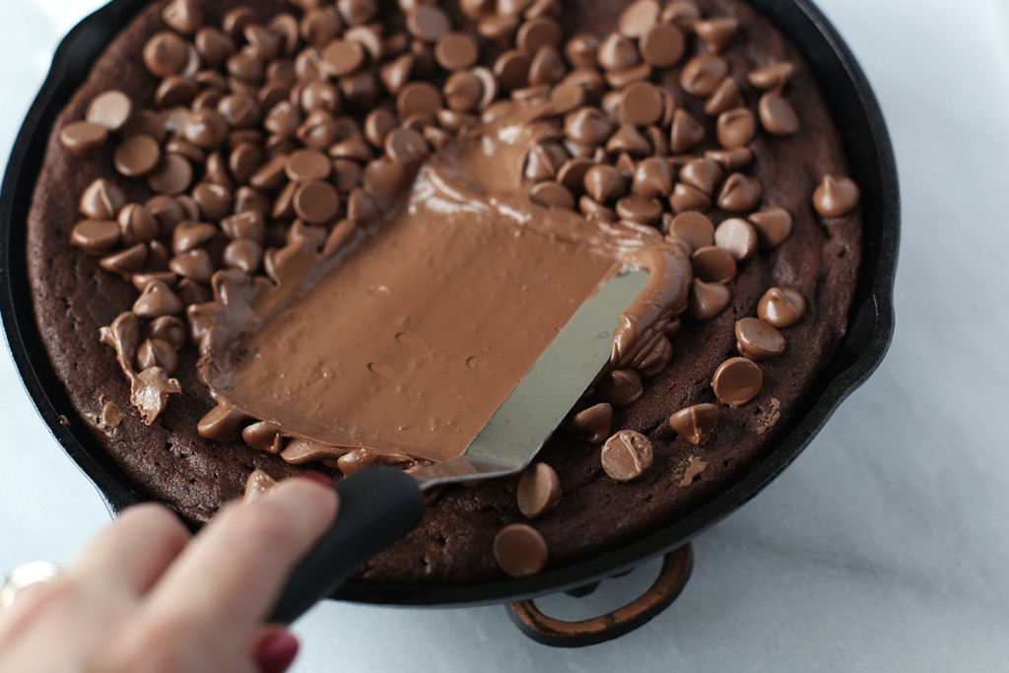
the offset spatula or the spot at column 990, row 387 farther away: The spot at column 990, row 387
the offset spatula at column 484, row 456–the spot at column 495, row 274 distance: 8 cm
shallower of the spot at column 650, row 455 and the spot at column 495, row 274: The spot at column 650, row 455
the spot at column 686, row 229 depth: 42 cm
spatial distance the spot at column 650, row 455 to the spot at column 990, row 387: 18 cm
